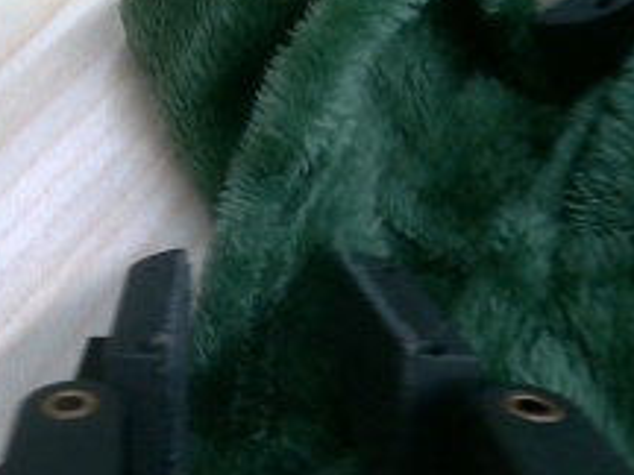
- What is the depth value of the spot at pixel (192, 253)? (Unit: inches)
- Approximately 4.7 inches.
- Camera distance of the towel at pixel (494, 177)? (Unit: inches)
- Estimated at 4.4 inches.
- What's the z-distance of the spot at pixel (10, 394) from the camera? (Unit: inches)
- Looks like 3.9 inches.
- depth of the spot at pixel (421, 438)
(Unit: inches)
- Approximately 3.0 inches.
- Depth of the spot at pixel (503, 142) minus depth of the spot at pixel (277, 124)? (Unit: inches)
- About 1.2 inches.
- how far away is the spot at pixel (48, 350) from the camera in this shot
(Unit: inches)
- That's 4.1 inches.
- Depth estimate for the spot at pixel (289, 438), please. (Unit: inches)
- The spot at pixel (289, 438) sits about 3.6 inches away.
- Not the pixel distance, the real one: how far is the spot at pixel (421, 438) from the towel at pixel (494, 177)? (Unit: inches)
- About 2.0 inches, straight-line.
